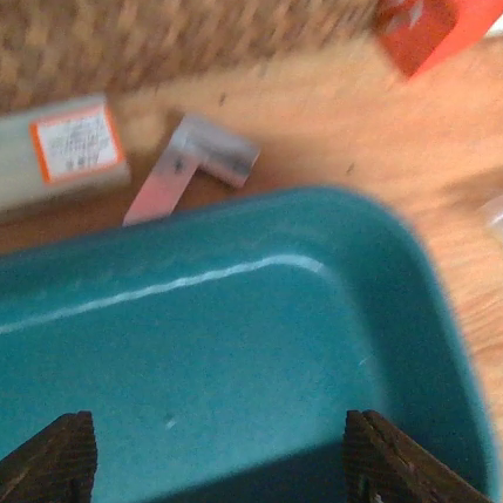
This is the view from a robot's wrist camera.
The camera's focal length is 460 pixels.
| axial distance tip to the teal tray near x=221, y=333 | 127 millimetres |
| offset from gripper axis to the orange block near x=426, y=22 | 112 millimetres to the right and 88 millimetres up |
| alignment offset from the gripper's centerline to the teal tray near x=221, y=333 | 1 millimetre to the right and 59 millimetres down |
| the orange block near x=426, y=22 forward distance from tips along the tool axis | 209 millimetres |
